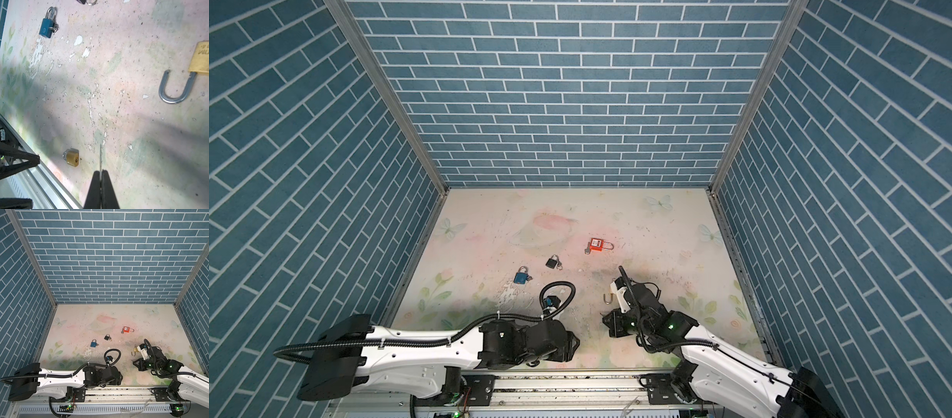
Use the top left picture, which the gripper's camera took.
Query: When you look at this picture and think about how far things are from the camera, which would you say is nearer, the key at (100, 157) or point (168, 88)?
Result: point (168, 88)
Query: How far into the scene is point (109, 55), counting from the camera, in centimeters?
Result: 18.4
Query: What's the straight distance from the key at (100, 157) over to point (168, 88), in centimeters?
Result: 12.3
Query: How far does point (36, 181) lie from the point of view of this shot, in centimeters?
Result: 25.5
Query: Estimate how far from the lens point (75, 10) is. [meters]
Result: 0.239
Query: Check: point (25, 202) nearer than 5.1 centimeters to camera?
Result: Nope
